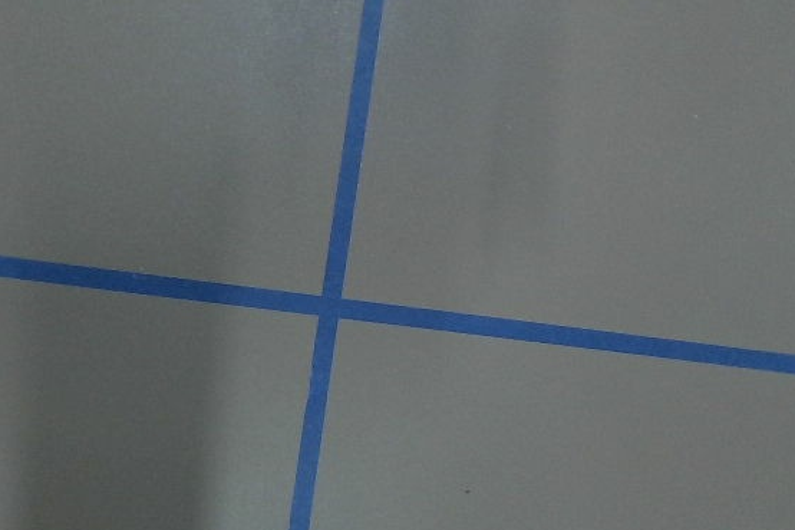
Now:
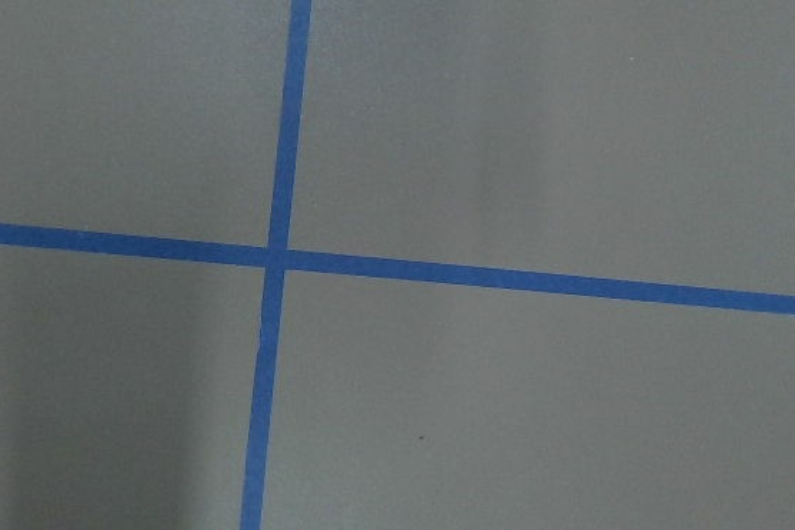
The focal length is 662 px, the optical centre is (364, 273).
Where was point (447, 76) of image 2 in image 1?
[508, 129]
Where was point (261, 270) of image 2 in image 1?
[315, 318]
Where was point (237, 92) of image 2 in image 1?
[298, 137]
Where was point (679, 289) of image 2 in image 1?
[730, 352]
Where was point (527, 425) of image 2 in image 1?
[572, 483]
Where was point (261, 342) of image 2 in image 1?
[312, 390]
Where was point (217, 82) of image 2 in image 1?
[278, 126]
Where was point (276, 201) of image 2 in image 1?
[332, 249]
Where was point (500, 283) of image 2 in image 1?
[552, 340]
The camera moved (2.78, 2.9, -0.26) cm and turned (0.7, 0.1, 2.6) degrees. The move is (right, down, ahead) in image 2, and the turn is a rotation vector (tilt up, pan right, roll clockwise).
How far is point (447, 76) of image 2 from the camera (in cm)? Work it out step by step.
Match in image 1: (508, 129)
Lens distortion: small
Corrected for the turn = (508, 129) rotated by (-0.7, -0.1, -2.6) degrees = (500, 131)
Disparity in y = 131 − 76 = 55 px
Pixels from centre = 131 − 273 = -142 px
Depth = (focal length × move down − pixels from centre × move ahead) / disparity = (662 × 2.9 − (-142) × (-0.26)) / 55 = (1919.8 − 36.92) / 55 = 1882.88 / 55 = 34.2 cm
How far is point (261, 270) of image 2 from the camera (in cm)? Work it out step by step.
Match in image 1: (315, 318)
Lens distortion: small
Corrected for the turn = (315, 318) rotated by (-0.7, -0.1, -2.6) degrees = (316, 328)
Disparity in y = 328 − 270 = 58 px
Pixels from centre = 328 − 273 = 55 px
Depth = (focal length × move down − pixels from centre × move ahead) / disparity = (662 × 2.9 − 55 × (-0.26)) / 58 = (1919.8 − (-14.3)) / 58 = 1934.1 / 58 = 33.3 cm
